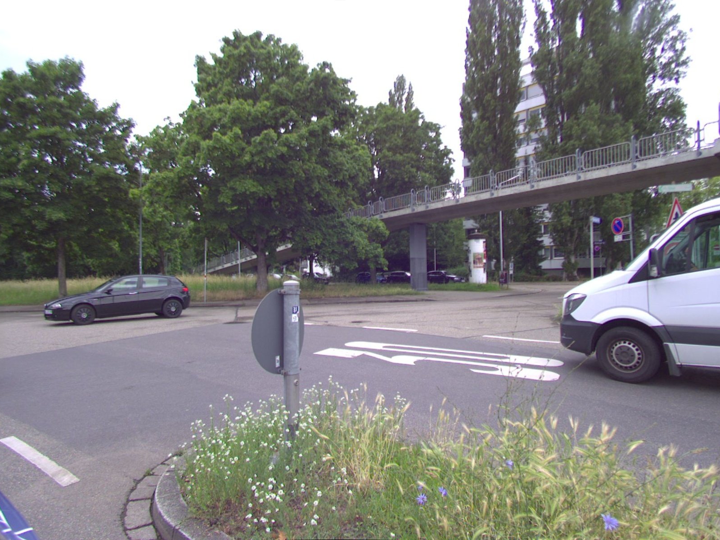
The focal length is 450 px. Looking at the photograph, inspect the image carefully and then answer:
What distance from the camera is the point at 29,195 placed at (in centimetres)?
1985

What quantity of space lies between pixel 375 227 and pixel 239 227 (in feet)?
26.8

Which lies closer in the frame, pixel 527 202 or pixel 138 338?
pixel 138 338

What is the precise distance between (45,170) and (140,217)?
4.60 meters

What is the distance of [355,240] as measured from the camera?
24608 millimetres

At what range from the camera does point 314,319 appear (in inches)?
539

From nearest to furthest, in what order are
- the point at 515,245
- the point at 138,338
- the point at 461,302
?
the point at 138,338 → the point at 461,302 → the point at 515,245

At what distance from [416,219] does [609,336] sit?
77.0ft

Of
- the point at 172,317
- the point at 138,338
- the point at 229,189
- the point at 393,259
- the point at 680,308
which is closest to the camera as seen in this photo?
the point at 680,308

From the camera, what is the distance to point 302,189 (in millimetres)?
21084

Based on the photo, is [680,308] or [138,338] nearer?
[680,308]

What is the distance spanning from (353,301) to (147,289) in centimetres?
1127

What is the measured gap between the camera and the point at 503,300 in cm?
2247

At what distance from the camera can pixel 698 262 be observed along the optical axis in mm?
5405

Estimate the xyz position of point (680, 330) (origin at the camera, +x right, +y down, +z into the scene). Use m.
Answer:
(3.75, 0.69, 5.42)

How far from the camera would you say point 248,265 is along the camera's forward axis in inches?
1807

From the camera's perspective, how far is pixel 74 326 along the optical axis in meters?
13.2

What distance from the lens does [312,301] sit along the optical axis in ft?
76.6

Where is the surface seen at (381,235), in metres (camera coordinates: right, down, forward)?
(1.33, -2.07, 27.53)

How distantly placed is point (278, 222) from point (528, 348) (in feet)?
53.9

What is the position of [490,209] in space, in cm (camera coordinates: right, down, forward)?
(728, -332, 2547)

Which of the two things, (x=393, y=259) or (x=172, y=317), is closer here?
(x=172, y=317)

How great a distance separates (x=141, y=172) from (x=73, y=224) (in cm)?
420
